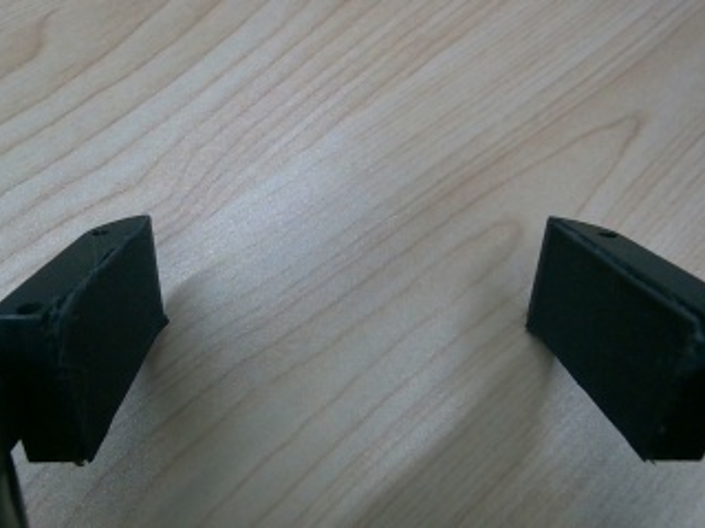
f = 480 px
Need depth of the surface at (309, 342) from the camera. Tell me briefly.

About 0.098m.

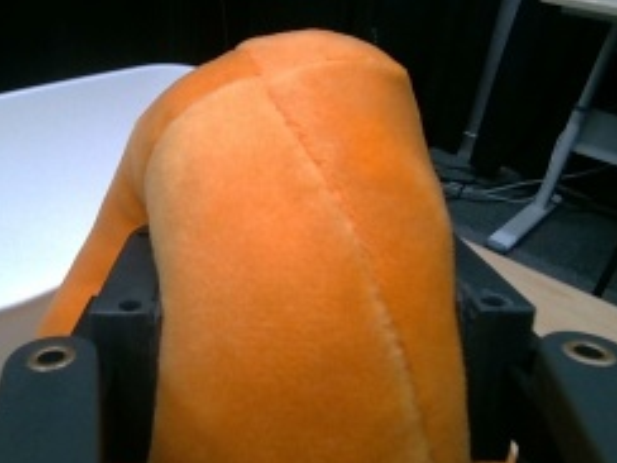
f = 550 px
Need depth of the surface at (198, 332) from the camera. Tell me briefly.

About 0.069m.

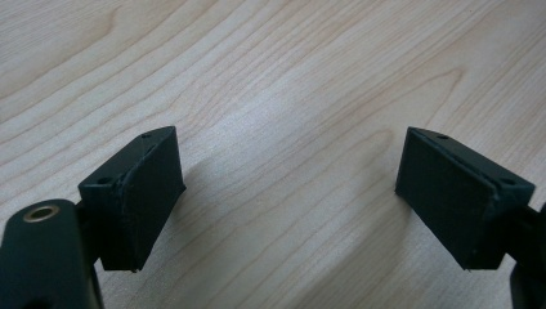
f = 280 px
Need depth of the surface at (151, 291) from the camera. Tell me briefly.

About 0.087m.

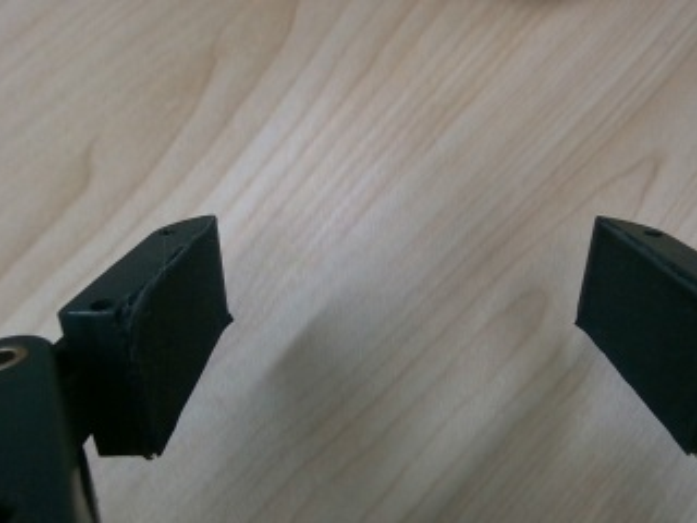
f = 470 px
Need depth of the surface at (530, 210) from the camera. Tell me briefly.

About 0.120m.

